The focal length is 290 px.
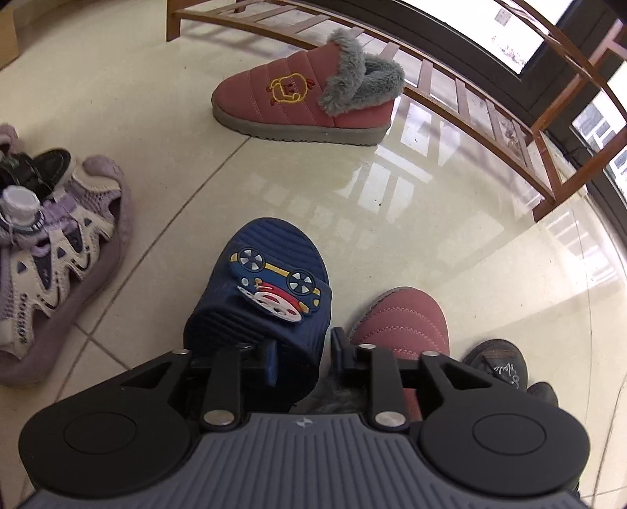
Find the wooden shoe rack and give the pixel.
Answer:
(470, 118)

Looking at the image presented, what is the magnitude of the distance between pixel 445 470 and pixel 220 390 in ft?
0.178

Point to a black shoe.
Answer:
[39,168]

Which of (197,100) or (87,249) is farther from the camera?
(197,100)

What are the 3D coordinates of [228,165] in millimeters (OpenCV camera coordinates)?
(-71, -89, 249)

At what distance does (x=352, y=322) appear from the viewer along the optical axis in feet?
0.708

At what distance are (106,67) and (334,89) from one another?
351 millimetres

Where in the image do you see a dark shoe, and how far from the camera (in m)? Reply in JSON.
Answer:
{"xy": [498, 364], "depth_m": 0.196}

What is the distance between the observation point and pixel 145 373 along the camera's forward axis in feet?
0.229

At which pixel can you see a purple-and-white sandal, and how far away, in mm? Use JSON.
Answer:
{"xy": [59, 255], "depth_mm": 138}

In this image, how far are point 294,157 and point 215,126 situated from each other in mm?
90

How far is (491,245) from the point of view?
299mm

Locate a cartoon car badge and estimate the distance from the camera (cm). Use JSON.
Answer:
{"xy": [277, 282], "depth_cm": 16.2}

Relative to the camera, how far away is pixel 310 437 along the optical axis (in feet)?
0.165

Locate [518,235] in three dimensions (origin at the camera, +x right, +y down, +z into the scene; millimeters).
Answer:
(295, -38, 328)

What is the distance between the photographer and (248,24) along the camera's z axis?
0.988 feet

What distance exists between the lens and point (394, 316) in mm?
177

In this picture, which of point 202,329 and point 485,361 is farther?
point 485,361

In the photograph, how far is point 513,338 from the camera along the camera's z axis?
0.251 m

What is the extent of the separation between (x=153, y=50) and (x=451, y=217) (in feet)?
1.598

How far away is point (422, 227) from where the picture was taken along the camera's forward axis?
27.7 cm

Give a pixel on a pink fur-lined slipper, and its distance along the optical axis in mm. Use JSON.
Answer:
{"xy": [306, 98], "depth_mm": 240}

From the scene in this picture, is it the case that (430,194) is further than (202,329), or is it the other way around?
(430,194)
